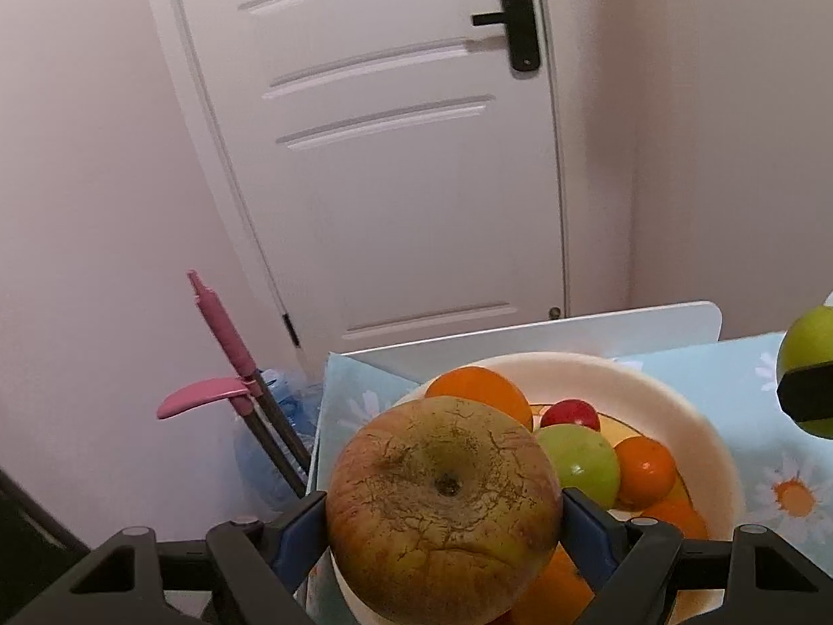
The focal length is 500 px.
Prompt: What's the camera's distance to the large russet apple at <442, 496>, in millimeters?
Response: Around 123 millimeters.

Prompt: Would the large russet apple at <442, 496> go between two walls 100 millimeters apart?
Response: yes

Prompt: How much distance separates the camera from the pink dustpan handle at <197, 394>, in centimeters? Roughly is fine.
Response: Depth: 44 centimeters.

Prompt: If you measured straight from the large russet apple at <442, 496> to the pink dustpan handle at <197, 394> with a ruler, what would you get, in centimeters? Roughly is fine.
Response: I get 40 centimeters.

